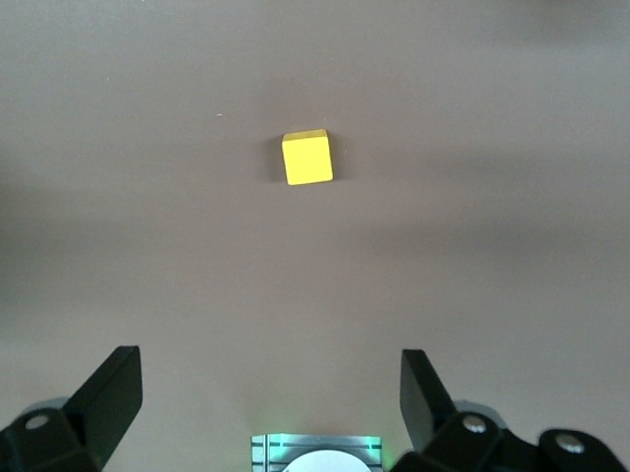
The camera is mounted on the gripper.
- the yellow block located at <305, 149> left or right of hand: right
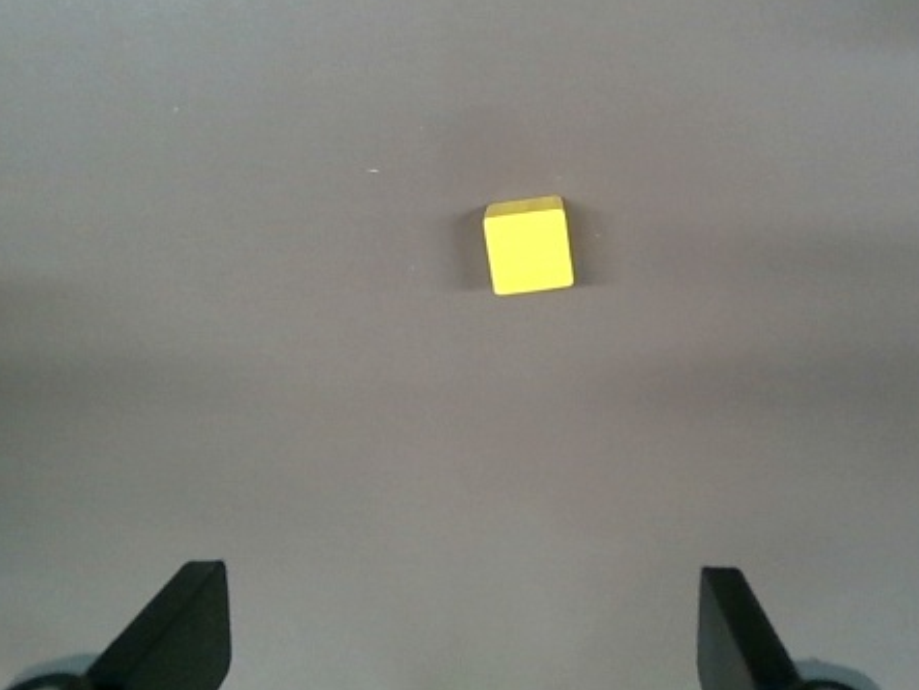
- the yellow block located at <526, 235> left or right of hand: right
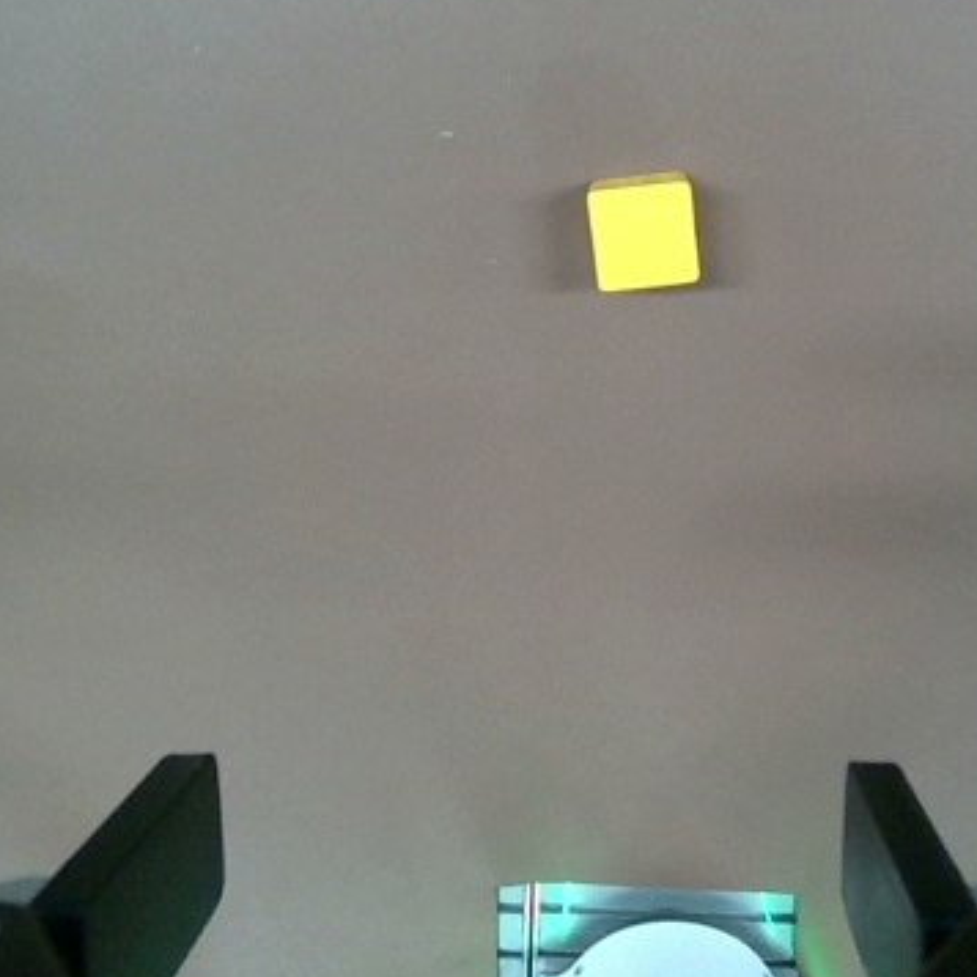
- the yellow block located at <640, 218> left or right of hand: right
